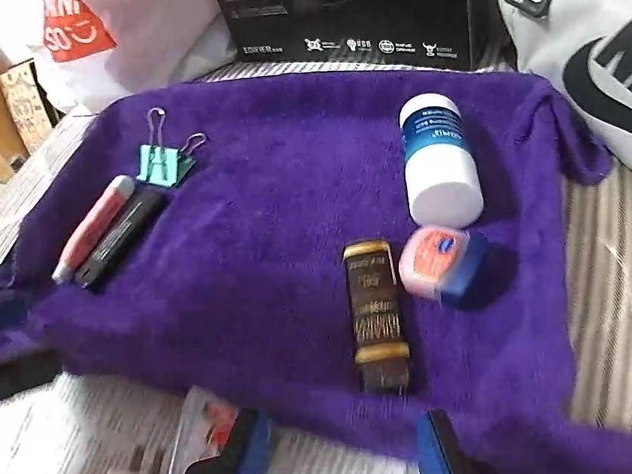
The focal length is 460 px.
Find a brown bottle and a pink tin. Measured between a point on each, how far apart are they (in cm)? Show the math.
Brown bottle: at (378, 313), depth ≈ 20.1 cm
Pink tin: at (442, 254), depth ≈ 19.8 cm
Difference across the image ≈ 3.8 cm
Depth difference = 20.1 - 19.8 = 0.3 cm
Total distance = √(difference across the image² + depth difference²) = √(3.8² + 0.3²) = 3.8 cm
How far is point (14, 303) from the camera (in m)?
0.191
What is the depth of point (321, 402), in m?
0.162
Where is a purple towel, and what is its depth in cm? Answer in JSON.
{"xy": [258, 275], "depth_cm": 23.9}
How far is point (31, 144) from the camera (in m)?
0.726
